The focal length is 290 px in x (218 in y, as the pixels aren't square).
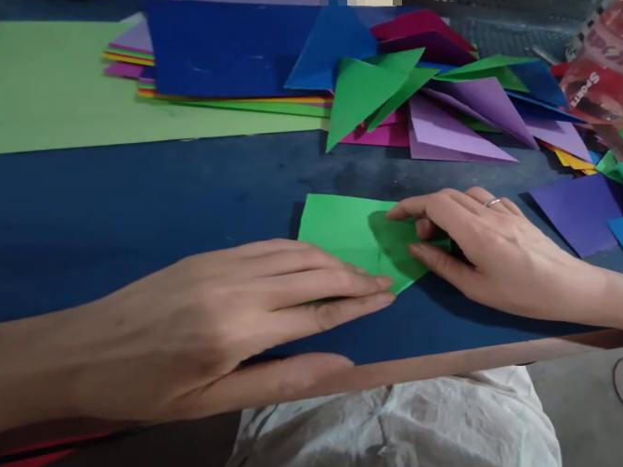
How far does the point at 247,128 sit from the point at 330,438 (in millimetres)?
410

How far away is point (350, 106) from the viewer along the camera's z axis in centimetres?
25.7

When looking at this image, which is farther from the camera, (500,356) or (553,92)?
(553,92)

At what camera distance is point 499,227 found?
143 millimetres

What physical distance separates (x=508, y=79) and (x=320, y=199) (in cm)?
26.1

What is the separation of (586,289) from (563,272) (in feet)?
0.057

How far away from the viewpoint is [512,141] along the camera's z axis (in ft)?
0.786

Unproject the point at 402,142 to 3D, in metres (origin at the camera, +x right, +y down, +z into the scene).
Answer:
(0.078, -0.110, 0.256)

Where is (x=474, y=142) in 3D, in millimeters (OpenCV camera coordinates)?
(138, -110, 230)

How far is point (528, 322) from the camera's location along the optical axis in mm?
155

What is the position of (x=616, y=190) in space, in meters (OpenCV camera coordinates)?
(0.266, -0.056, 0.185)

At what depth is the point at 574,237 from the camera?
0.175 meters

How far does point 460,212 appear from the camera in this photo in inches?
6.08

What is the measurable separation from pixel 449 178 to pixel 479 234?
0.114m

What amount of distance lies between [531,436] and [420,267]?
1.088 feet

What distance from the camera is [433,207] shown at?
0.540 ft

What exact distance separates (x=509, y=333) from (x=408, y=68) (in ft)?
0.937

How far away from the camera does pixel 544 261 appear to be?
0.410 ft

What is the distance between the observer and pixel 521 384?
0.355m
